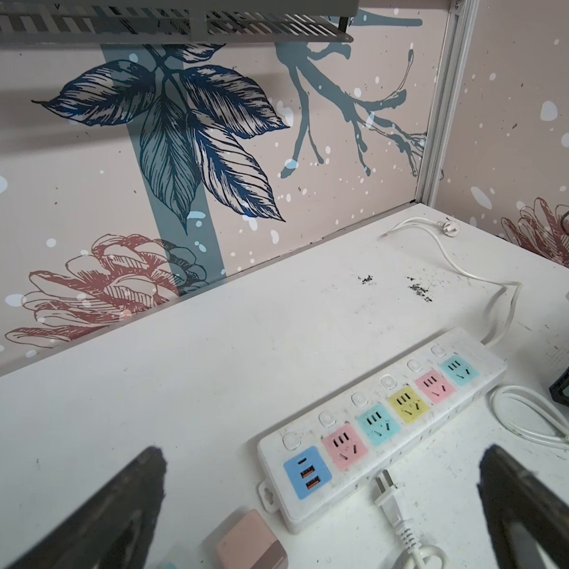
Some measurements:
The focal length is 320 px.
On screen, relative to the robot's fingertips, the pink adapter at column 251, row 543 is lower.
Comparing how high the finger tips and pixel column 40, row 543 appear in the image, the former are higher.
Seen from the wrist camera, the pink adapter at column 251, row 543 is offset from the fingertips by 53 millimeters left.
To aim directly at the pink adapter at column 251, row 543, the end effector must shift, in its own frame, down.
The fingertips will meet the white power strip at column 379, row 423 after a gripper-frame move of 63 millimeters right, 185 millimeters down and 170 millimeters forward.
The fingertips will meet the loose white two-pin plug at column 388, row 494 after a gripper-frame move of 63 millimeters right, 202 millimeters down and 112 millimeters forward.
